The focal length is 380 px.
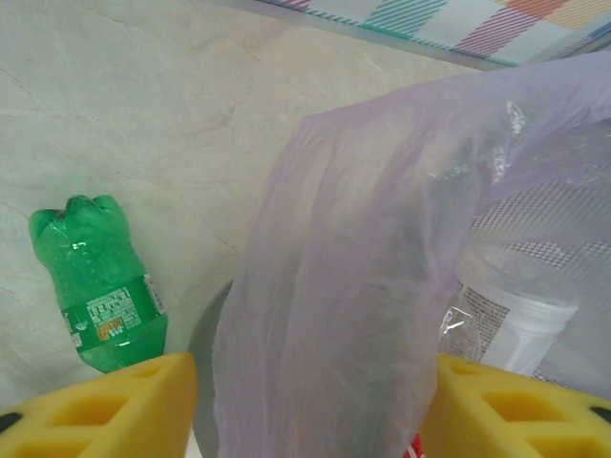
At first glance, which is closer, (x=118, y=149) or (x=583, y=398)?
(x=583, y=398)

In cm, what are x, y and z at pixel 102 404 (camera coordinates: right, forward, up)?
(-3.7, 7.0, -3.3)

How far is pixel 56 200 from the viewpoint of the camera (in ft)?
0.959

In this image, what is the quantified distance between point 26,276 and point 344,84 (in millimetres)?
376

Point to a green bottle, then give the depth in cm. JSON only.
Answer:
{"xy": [95, 287], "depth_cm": 24.6}

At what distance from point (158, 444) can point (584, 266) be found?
228 mm

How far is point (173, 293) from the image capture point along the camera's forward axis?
0.319m

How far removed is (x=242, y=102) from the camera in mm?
384

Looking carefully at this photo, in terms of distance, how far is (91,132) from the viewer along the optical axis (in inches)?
12.31

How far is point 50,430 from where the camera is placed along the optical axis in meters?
0.059

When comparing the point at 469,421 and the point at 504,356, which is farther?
the point at 504,356

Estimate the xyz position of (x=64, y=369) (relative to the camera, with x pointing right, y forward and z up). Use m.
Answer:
(-0.174, 0.273, -0.103)

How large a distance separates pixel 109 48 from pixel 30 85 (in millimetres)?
74

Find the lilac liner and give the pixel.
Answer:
(363, 287)

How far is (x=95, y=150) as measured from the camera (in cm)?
31.1

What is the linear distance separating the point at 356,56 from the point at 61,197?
369 mm

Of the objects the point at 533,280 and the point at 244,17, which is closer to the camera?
the point at 533,280

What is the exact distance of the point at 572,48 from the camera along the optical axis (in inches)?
25.03

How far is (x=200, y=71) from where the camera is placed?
1.212 ft
